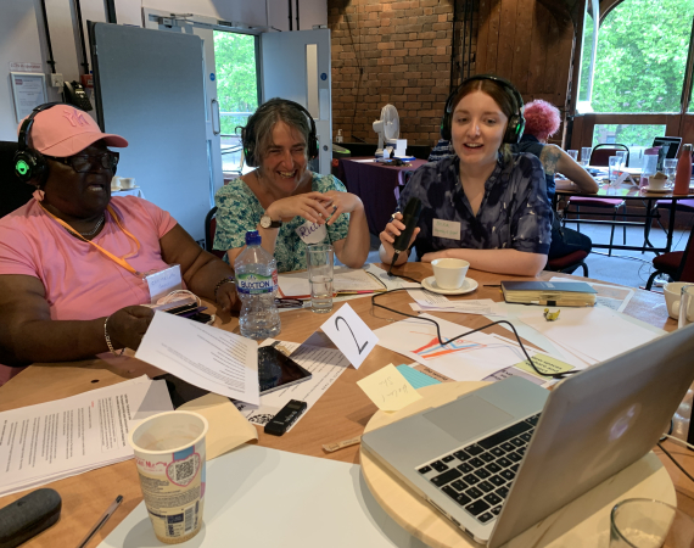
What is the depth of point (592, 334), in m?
1.176
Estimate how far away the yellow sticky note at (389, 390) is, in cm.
85.2
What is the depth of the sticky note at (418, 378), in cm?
96.4
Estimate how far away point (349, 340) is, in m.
1.017
